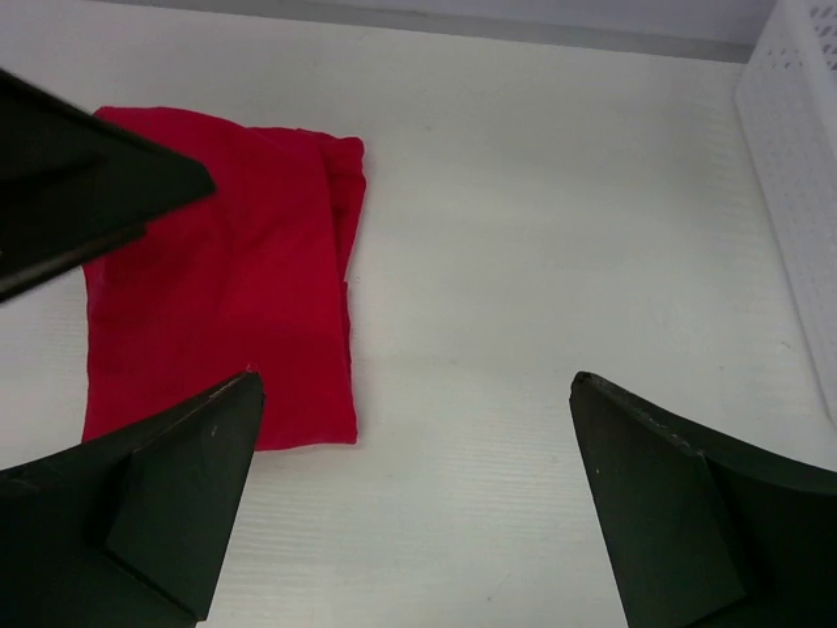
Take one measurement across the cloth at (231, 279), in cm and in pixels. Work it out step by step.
True size ≈ 16.0 cm
Endpoints: (85, 275), (345, 283)
Apparent size = √((345 − 85)² + (283 − 275)²) = 260 px
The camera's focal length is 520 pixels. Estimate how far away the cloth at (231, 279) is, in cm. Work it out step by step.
Depth = focal length × true size / apparent size = 520 × 16.0 / 260 = 32.0 cm
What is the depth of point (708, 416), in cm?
33.7
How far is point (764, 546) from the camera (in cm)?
6.4
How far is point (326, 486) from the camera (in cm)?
31.0
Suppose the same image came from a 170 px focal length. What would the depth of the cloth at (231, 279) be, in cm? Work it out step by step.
Depth = focal length × true size / apparent size = 170 × 16.0 / 260 = 10.5 cm
